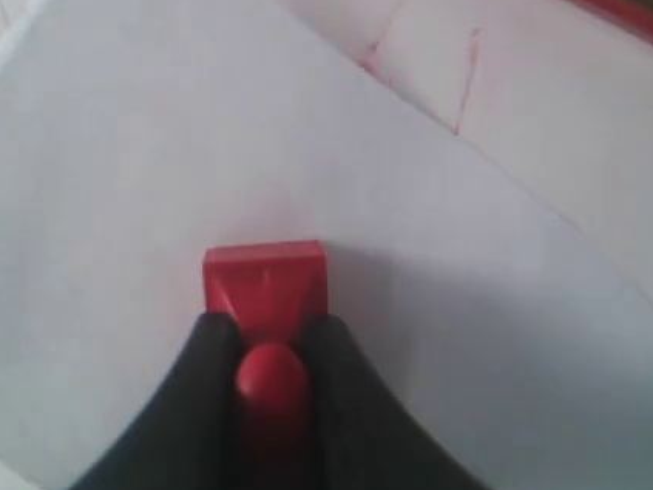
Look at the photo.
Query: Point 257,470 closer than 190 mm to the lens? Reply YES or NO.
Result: YES.
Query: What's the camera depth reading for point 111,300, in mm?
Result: 152 mm or so.
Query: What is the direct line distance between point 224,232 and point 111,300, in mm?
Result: About 27 mm.
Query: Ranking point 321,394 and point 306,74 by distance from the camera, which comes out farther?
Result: That's point 306,74.
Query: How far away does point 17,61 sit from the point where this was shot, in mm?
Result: 151 mm.
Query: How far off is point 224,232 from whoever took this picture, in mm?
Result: The camera is 149 mm from point 224,232.
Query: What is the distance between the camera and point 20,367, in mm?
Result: 154 mm from the camera.
